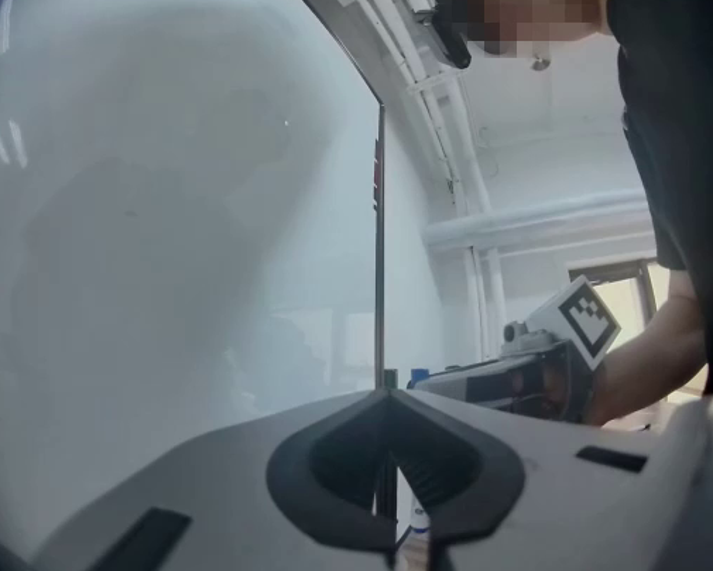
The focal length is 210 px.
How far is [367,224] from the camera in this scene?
300 mm

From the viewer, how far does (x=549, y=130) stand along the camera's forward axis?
4.170ft

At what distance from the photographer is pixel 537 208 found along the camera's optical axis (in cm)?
105.4

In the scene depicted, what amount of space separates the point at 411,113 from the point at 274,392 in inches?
86.66

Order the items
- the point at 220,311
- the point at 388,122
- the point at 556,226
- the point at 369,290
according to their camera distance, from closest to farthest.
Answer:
the point at 220,311, the point at 369,290, the point at 556,226, the point at 388,122

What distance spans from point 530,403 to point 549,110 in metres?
2.510

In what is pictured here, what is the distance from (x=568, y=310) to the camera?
0.398 feet

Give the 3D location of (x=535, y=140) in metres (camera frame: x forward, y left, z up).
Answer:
(1.396, -1.699, 1.447)

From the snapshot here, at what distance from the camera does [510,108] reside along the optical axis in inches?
50.71

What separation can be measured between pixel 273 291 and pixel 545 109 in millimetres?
2539

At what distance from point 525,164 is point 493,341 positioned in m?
1.655

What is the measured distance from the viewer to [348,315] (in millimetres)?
239

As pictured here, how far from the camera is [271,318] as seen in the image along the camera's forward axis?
6.45 inches

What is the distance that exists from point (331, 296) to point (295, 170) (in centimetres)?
13.3

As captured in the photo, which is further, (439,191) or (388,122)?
(439,191)

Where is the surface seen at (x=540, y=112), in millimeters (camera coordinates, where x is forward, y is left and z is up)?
(1173, -1601, 1608)

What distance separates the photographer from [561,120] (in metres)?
1.118

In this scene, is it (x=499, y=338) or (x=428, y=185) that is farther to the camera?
(x=428, y=185)

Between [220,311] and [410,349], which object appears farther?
[410,349]

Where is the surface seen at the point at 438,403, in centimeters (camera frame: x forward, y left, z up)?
(8.5, -3.6, -5.4)

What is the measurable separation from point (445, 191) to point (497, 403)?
2228 millimetres

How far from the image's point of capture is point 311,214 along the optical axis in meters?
0.213

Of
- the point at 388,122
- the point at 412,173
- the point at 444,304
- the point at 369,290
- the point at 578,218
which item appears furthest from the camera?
the point at 444,304
